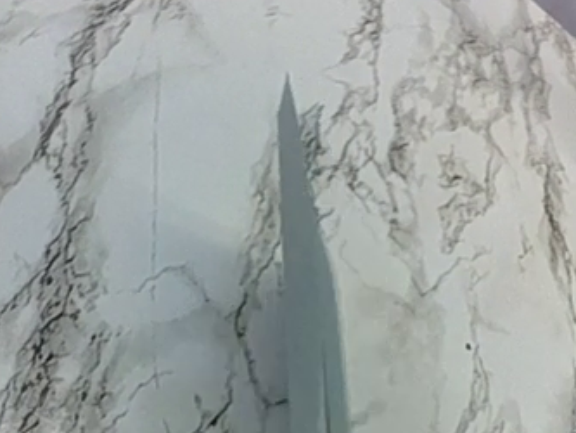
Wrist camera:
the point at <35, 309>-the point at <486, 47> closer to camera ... the point at <35, 309>
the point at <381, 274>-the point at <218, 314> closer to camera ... the point at <218, 314>
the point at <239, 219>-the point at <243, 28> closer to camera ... the point at <239, 219>
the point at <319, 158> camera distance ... 29 cm
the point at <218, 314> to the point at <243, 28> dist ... 16 cm
